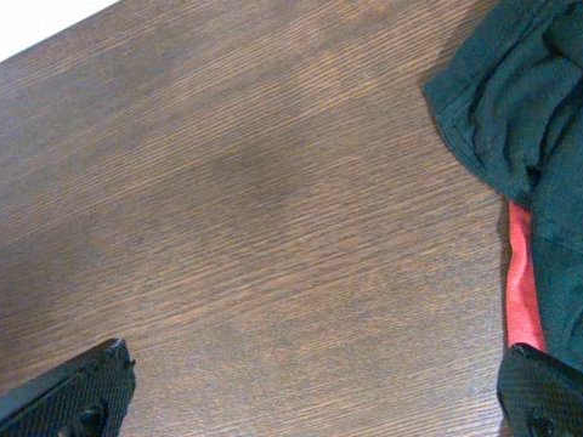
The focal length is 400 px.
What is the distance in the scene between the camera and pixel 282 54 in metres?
0.268

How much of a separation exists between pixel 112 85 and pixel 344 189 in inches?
7.76

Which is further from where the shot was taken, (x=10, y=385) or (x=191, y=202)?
(x=10, y=385)

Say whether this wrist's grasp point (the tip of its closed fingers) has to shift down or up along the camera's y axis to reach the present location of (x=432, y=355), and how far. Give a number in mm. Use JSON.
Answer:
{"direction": "down", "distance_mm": 43}

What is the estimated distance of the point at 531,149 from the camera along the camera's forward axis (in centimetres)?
20.1

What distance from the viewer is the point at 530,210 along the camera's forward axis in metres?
0.204

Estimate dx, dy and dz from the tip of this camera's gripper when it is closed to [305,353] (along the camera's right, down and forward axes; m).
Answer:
(0.003, 0.048, 0.144)

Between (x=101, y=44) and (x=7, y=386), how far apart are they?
0.264m

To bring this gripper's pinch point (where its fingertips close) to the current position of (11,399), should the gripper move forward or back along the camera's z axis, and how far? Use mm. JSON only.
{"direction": "back", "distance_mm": 29}

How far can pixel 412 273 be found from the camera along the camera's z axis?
22.7 cm

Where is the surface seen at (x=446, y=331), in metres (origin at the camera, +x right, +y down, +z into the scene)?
(0.088, 0.064, 0.218)

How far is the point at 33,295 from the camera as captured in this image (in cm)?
30.1

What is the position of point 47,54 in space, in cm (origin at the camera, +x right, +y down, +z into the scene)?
(-19.5, -13.2, 32.7)

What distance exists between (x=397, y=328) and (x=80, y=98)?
0.286m

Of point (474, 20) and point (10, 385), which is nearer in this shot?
point (474, 20)

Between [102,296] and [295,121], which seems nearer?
[295,121]

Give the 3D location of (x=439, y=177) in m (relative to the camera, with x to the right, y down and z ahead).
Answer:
(0.088, -0.024, 0.229)

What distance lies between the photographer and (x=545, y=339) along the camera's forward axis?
0.191m

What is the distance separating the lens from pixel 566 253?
0.189 metres

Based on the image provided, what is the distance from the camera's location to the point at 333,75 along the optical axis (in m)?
0.256

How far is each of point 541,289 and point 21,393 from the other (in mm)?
214

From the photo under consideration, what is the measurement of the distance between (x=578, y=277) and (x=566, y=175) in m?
0.052

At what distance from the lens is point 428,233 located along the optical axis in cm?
22.7

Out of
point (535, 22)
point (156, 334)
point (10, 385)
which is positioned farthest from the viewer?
point (10, 385)

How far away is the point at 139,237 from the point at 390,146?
0.596 feet

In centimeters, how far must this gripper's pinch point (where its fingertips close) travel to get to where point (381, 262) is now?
14.6

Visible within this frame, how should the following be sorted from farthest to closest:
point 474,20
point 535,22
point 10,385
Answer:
1. point 10,385
2. point 474,20
3. point 535,22
